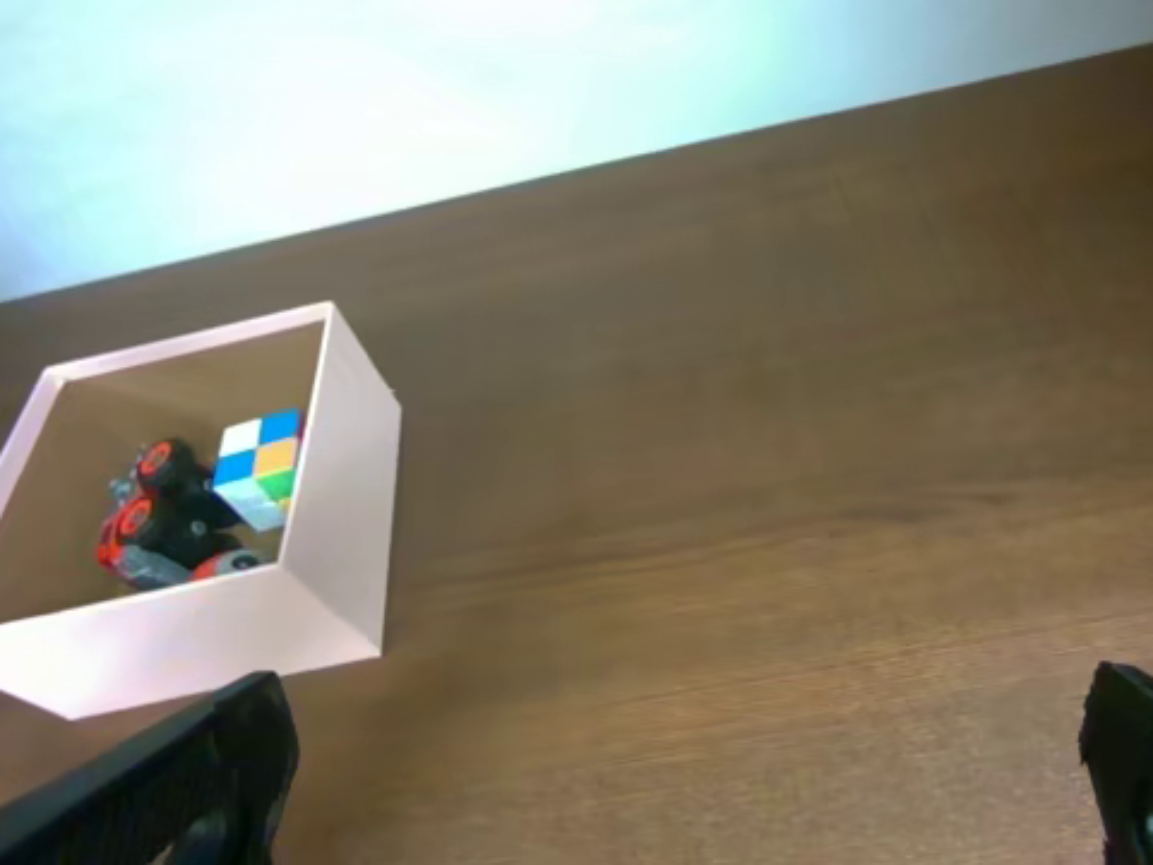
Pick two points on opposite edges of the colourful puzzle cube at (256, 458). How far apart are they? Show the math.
Physical span: about 6.4 cm
Endpoints: (249, 521), (262, 419)
Span in the image = sqrt((262 - 249)^2 + (521 - 419)^2) = 103 px
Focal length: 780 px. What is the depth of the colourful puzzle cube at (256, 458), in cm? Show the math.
Depth = focal length * physical span / span in the image = 780 * 6.4 / 103 = 48.5 cm
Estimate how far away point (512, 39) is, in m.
0.62
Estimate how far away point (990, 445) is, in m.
0.45
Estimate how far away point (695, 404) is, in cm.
50.7
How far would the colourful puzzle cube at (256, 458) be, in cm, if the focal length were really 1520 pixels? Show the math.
Depth = focal length * physical span / span in the image = 1520 * 6.4 / 103 = 94.4 cm
